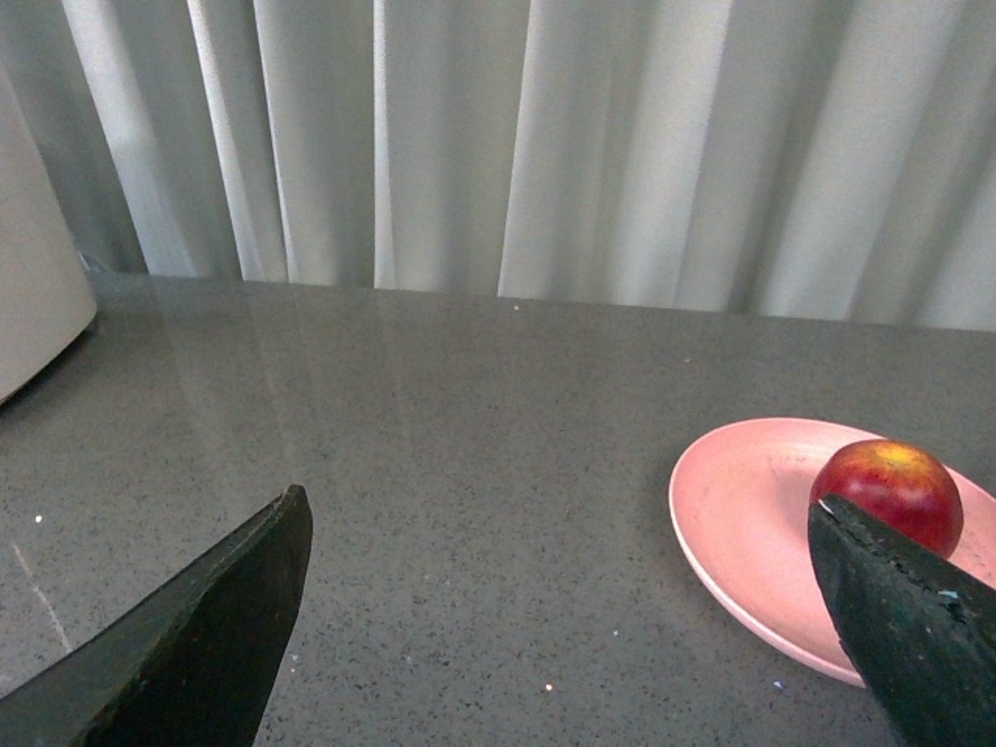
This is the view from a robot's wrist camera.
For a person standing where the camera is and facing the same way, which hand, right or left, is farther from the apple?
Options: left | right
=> left
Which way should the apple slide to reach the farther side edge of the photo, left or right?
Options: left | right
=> left
